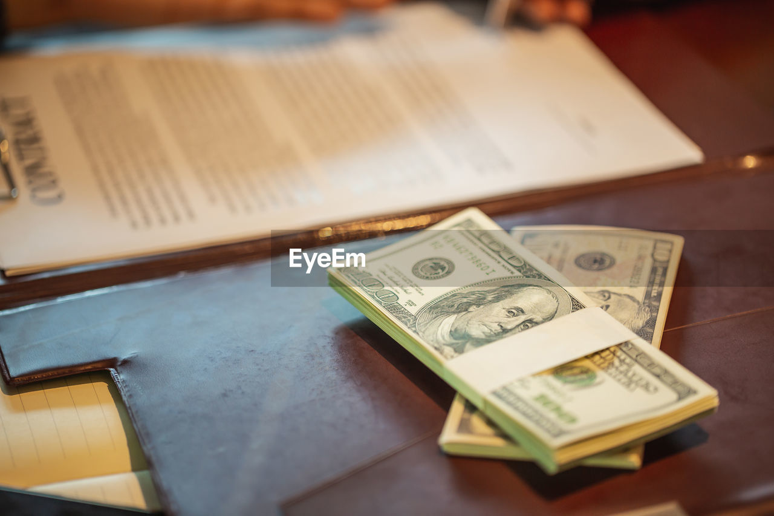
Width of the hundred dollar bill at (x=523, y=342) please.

2.2 inches

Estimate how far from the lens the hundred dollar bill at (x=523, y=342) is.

14.7 inches

